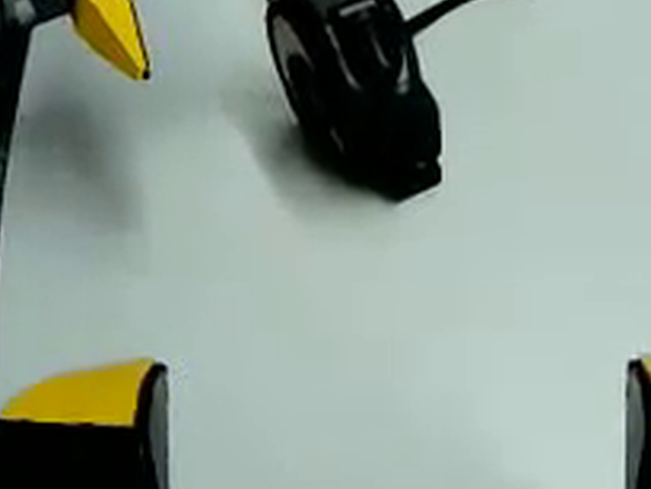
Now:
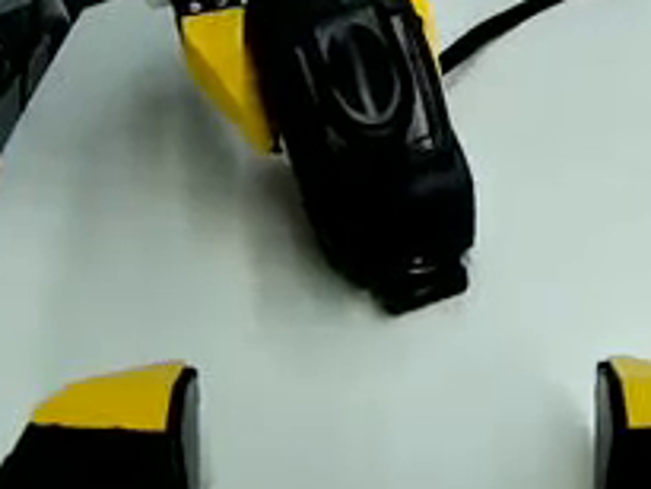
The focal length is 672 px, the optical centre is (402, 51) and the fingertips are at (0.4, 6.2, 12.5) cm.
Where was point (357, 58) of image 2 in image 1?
[372, 33]
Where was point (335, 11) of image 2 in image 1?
[348, 1]
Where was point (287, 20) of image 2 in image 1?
[319, 16]
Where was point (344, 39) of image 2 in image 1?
[365, 16]
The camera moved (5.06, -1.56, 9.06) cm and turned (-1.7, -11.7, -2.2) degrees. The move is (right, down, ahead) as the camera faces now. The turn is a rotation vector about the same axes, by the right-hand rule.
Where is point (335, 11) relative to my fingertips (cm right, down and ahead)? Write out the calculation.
Same point in image 1: (348, 1)
Lens distortion: small
With the camera's turn undone = (348, 1) rotated by (1.7, 11.7, 2.2) degrees = (488, -19)
Shift in x = 488 − 335 = 153 px
Pixels from centre = 488 − 402 = 86 px
Depth = (focal length × move right − pixels from centre × move ahead) / shift = (672 × 5.06 − 86 × 9.06) / 153 = (3400.32 − 779.16) / 153 = 2621.16 / 153 = 17.1 cm
Right of the camera = (x − centre x) × depth / focal length = (335 − 402) × 17.1 / 672 = -1.7 cm
Down from the camera = (y − centre y) × depth / focal length = (11 − 51) × 17.1 / 672 = -1.0 cm
Offset = (right, down, depth) − fingertips = (-1.7, -1.0, 17.1) − (0.4, 6.2, 12.5) = (-2.1, -7.2, 4.6) cm
Is that point where the fingertips would close? no
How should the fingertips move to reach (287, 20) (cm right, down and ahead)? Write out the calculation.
Same point in image 1: (319, 16)
Lens distortion: small
With the camera's turn undone = (319, 16) rotated by (1.7, 11.7, 2.2) degrees = (459, -4)
Shift in x = 459 − 287 = 172 px
Pixels from centre = 459 − 402 = 57 px
Depth = (focal length × move right − pixels from centre × move ahead) / shift = (672 × 5.06 − 57 × 9.06) / 172 = (3400.32 − 516.42) / 172 = 2883.9 / 172 = 16.8 cm
Right of the camera = (x − centre x) × depth / focal length = (287 − 402) × 16.8 / 672 = -2.9 cm
Down from the camera = (y − centre y) × depth / focal length = (20 − 51) × 16.8 / 672 = -0.8 cm
Offset = (right, down, depth) − fingertips = (-2.9, -0.8, 16.8) − (0.4, 6.2, 12.5) = (-3.3, -7.0, 4.3) cm
Is that point where the fingertips would close? no
